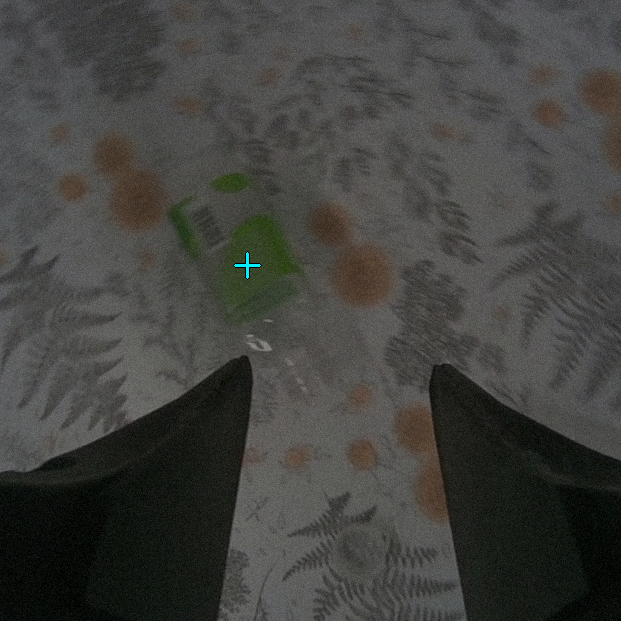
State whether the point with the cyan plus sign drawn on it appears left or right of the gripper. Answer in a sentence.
To center on the point with the cyan plus sign drawn on it, the arm must translate left.
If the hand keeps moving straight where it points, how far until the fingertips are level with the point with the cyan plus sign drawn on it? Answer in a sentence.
Along the tool axis, the point with the cyan plus sign drawn on it sits beyond the tool tip by 125 mm.
